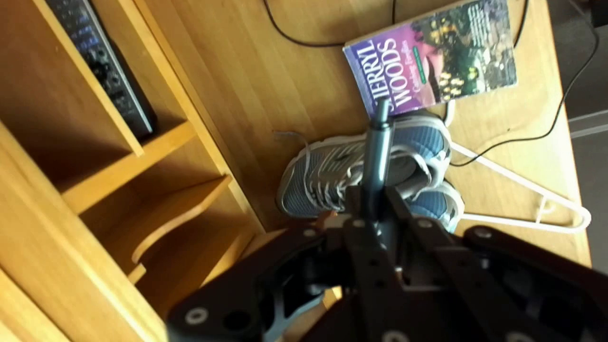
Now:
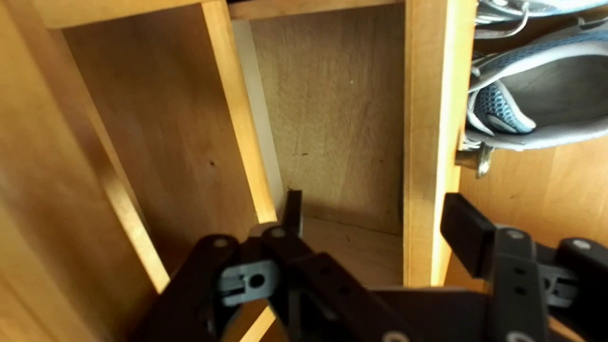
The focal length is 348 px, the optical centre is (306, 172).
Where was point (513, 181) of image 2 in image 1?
hidden
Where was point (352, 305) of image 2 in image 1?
on the gripper
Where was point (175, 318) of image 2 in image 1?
on the gripper
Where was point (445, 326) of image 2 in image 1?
on the gripper
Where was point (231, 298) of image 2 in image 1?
on the gripper
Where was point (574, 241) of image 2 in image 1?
on the gripper
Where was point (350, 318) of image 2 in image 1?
on the gripper
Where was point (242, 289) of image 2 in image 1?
on the gripper
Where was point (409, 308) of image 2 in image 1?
on the gripper
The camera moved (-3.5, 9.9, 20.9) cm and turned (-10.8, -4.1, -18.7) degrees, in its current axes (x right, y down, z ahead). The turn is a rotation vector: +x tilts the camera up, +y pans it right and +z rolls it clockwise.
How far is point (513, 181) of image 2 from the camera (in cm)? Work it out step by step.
In image 1: hidden, so can't triangulate
Depth by eye ~ 38.0 cm
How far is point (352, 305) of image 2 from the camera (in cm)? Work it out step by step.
In image 1: it moves with the camera, so can't triangulate
Depth by eye ~ 8.0 cm
